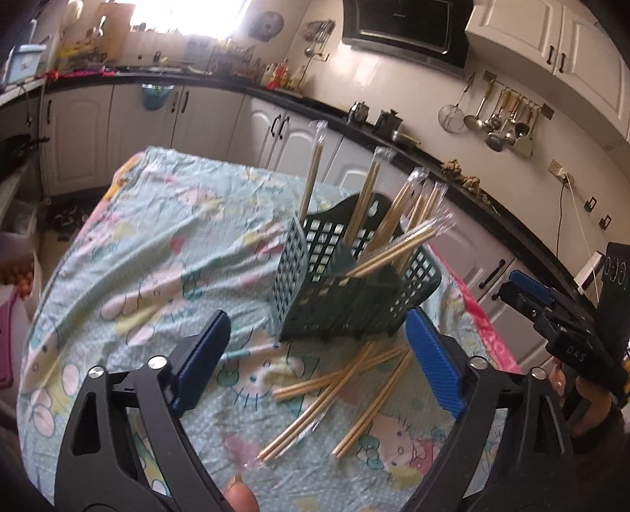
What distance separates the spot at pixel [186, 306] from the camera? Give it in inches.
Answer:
9.3
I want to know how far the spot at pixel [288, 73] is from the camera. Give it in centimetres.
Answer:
149.3
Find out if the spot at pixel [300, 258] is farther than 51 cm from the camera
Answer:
no
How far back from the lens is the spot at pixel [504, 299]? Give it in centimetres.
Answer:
15.1
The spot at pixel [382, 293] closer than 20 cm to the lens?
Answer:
no
